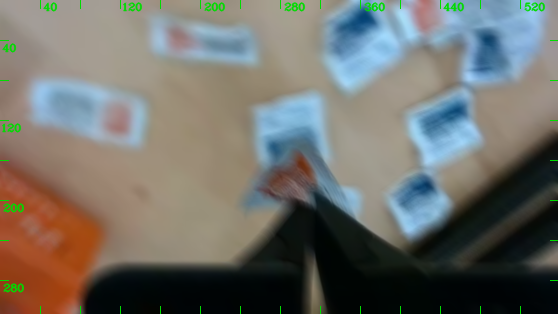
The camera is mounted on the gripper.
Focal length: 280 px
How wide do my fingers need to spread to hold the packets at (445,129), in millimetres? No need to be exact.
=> 47
